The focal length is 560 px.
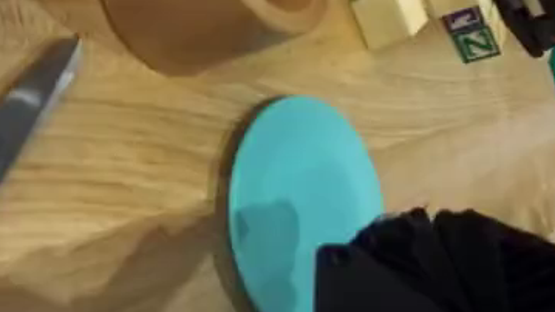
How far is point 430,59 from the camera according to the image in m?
0.402

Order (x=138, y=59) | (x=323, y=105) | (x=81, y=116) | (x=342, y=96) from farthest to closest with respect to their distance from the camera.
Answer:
1. (x=342, y=96)
2. (x=323, y=105)
3. (x=138, y=59)
4. (x=81, y=116)

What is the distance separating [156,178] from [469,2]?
220mm

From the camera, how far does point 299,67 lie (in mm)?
280

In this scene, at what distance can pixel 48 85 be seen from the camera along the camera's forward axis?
0.171m

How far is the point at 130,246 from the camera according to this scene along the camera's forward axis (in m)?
0.191

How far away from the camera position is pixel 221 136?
23.2 cm

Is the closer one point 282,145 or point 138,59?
point 138,59

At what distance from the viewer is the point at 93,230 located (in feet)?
0.597

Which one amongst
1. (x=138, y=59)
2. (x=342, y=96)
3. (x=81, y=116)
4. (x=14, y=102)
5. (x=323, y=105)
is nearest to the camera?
(x=14, y=102)

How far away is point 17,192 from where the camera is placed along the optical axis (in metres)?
0.166

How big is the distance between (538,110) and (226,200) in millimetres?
487

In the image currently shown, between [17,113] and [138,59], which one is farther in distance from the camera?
[138,59]

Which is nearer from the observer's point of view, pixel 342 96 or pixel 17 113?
pixel 17 113

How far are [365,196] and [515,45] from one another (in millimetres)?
364

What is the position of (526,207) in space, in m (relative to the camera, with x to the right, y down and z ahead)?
(0.236, 0.049, 0.522)

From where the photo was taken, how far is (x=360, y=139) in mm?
314

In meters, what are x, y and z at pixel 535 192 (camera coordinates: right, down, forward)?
(0.258, 0.036, 0.551)

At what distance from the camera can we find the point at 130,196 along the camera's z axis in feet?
0.638

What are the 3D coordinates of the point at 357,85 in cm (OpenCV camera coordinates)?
(4.6, -4.0, 32.0)

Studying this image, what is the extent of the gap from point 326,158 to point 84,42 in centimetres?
12.8

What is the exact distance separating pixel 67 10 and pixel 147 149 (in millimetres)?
52

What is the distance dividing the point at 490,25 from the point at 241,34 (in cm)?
30.0
